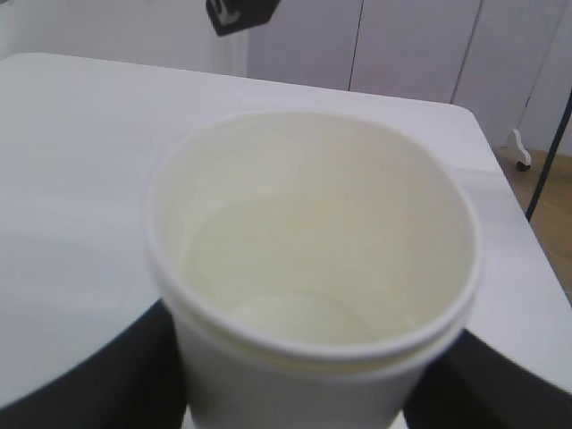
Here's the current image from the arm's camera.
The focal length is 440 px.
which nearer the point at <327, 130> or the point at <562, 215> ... point at <327, 130>
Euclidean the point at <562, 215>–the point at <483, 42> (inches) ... 28.7
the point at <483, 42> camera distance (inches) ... 66.0
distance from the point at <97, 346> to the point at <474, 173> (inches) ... 13.1
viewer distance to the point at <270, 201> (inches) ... 5.1
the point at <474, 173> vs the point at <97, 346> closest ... point at <97, 346>
